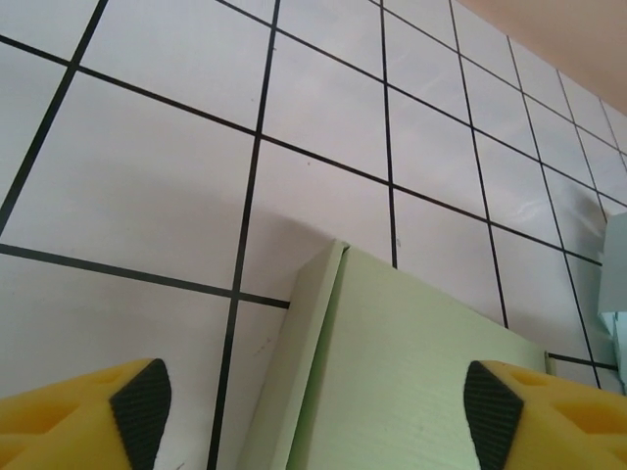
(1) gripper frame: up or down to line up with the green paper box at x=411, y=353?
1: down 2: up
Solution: 1
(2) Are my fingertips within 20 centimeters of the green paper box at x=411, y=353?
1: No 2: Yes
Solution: 2
